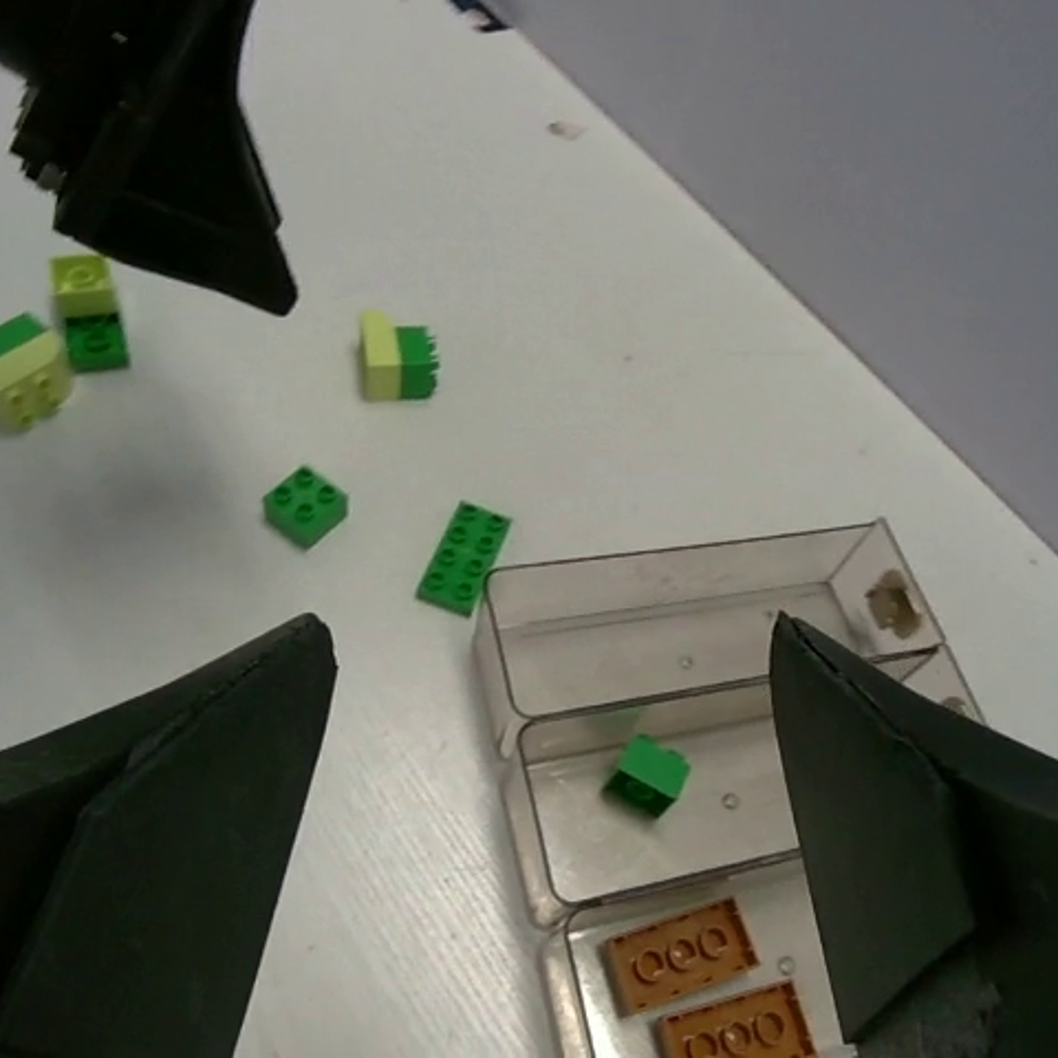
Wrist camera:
1. How wide is the dark green square lego at (305, 508), for grasping purposes?
Approx. 3.7 cm
2. Let me check the distance from the yellow-green lego at (25, 384) to the orange lego at (677, 957).
Approx. 43.7 cm
3. closest to cam between the dark green square lego at (305, 508) and the orange lego at (677, 957)?
The orange lego
